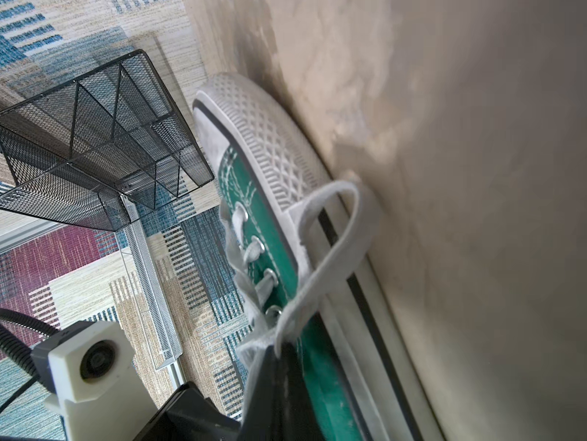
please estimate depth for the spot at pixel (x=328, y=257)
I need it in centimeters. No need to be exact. 8
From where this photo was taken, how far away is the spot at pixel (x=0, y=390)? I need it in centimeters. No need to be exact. 63
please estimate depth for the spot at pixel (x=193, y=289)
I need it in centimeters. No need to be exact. 74
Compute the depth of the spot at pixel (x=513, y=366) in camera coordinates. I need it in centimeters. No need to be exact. 5
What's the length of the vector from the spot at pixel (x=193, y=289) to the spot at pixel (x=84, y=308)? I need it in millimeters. 313
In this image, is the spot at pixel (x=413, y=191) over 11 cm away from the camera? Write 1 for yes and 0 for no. 0
